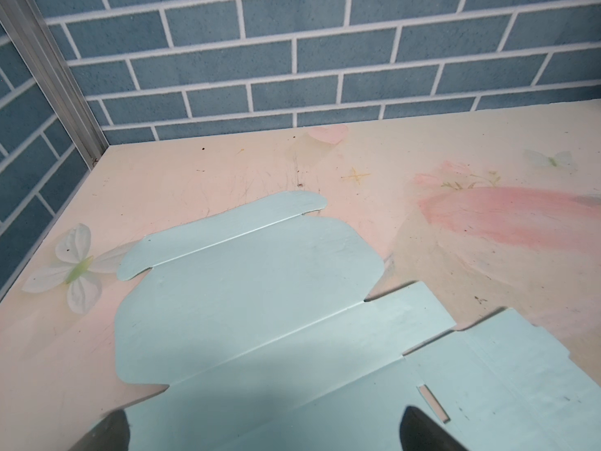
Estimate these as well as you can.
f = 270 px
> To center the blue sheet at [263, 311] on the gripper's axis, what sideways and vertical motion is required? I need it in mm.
Shift 3 millimetres right and 39 millimetres down.
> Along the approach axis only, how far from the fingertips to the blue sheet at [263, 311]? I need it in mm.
The blue sheet at [263, 311] is 111 millimetres ahead.
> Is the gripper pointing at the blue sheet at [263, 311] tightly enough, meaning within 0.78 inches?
No.
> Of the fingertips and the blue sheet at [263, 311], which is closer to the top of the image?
The blue sheet at [263, 311] is closer to the top edge than the fingertips.
